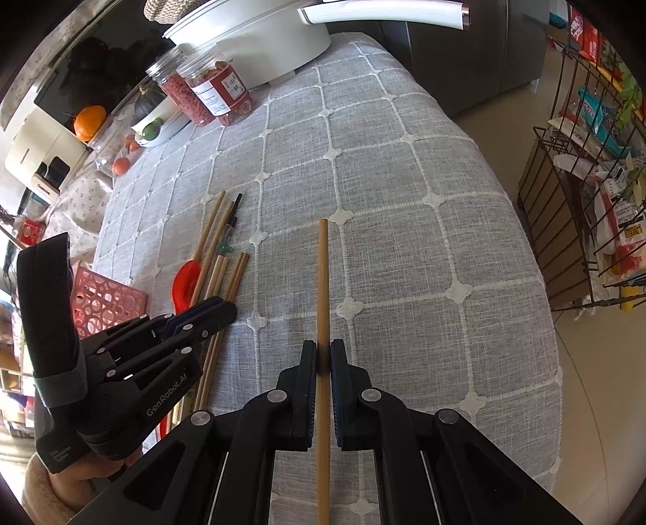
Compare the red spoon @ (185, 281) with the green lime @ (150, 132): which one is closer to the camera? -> red spoon
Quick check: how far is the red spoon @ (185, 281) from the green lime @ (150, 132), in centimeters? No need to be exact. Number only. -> 27
